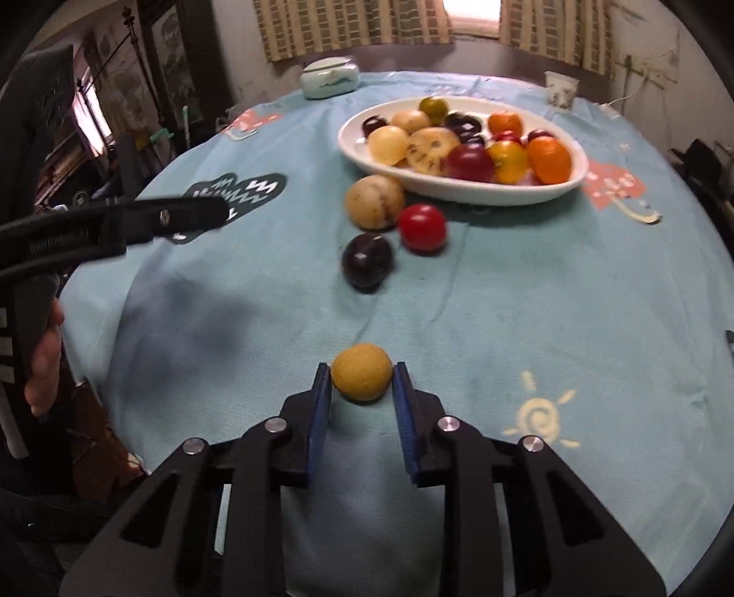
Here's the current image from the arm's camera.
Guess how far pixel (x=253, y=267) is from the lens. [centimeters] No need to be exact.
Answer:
19 centimeters
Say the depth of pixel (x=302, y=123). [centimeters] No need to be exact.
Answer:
39 centimeters
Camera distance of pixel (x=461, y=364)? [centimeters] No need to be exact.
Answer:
13 centimeters
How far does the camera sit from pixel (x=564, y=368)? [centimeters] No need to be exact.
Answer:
12 centimeters
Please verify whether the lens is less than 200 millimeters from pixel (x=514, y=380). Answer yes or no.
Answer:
yes
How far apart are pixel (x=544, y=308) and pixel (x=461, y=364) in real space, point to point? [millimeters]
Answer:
64 millimeters
